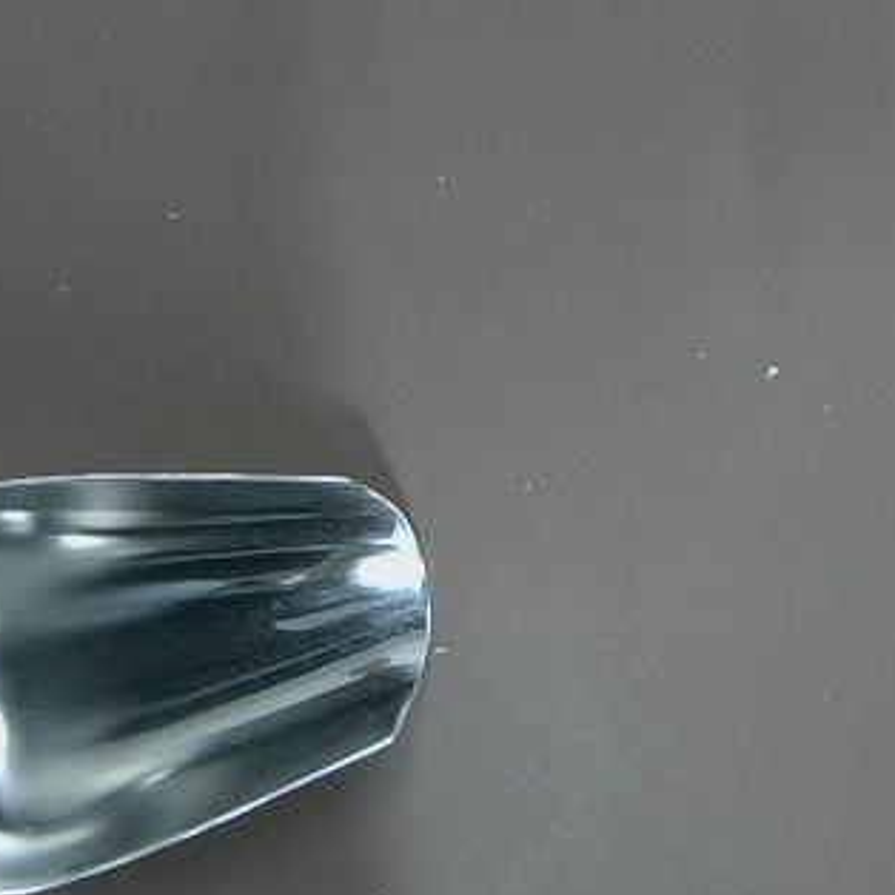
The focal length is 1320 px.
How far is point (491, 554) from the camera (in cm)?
34.5
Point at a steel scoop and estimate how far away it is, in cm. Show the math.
Position in the image: (52, 674)
Opposite edges: (12, 484), (52, 884)
Size in pixels = √((52 - 12)² + (884 - 484)²) = 402 px
Actual size ≈ 9.5 cm
Depth = focal length × actual size / size in pixels = 1320 × 9.5 / 402 = 31.2 cm
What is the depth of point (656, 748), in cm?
34.9
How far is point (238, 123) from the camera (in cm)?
33.5
